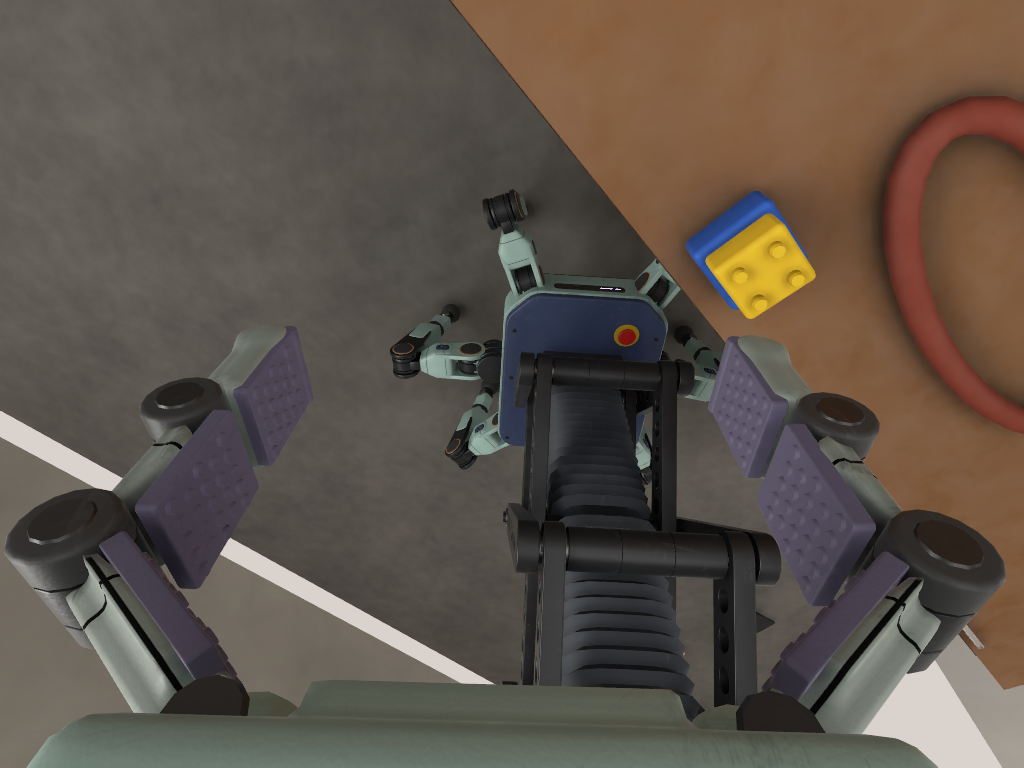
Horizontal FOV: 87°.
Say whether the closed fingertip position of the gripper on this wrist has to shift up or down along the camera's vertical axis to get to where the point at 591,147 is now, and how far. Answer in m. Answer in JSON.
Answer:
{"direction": "up", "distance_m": 0.154}

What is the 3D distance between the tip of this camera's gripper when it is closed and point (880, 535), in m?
0.085

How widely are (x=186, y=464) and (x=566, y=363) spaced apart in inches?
28.03

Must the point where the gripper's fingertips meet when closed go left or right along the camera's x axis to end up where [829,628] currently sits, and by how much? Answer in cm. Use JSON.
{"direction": "right", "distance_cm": 4.2}

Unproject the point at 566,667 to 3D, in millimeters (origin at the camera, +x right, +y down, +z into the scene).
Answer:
(59, 309, 584)

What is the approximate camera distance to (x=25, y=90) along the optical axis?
1.068 metres

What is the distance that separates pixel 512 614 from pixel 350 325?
4.361 ft

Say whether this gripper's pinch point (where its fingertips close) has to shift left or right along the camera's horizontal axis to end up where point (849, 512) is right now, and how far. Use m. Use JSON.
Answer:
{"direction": "right", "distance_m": 0.054}

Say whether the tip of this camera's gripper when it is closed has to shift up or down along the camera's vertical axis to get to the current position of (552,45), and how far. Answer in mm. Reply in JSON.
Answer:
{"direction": "up", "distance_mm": 202}

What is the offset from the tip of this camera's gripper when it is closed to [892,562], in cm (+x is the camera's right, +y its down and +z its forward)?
(5.6, 3.1, -6.2)

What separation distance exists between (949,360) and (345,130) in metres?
1.084

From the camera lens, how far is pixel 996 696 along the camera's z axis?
175.1cm

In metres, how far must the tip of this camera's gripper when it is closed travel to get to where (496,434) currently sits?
1.110

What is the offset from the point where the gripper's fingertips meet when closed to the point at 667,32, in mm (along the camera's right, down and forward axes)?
(94, -207, 182)

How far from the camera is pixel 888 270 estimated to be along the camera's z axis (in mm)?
399

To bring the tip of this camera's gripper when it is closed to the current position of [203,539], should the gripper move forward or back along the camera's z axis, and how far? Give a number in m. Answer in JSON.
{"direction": "back", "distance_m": 0.042}

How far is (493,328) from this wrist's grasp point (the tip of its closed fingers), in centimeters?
122.2

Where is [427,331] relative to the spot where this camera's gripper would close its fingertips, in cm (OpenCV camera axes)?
(-18.5, -11.0, 103.3)

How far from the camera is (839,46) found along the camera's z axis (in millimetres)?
324

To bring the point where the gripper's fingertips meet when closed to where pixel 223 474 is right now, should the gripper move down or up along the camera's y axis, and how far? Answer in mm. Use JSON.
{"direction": "down", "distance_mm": 22}
